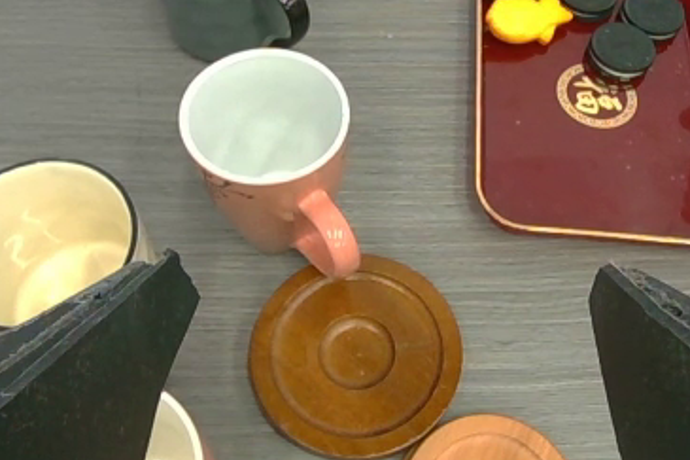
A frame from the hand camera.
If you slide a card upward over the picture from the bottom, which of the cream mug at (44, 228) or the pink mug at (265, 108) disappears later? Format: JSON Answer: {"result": "the pink mug"}
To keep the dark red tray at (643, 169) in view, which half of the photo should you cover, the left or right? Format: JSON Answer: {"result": "left"}
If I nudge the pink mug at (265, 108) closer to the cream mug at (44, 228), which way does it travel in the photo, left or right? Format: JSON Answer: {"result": "left"}
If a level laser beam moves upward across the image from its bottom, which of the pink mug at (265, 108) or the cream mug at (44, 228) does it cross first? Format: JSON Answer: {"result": "the cream mug"}
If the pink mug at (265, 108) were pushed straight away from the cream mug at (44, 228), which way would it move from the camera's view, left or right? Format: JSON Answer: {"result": "right"}
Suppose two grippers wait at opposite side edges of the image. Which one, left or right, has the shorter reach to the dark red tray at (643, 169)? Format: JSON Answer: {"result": "right"}
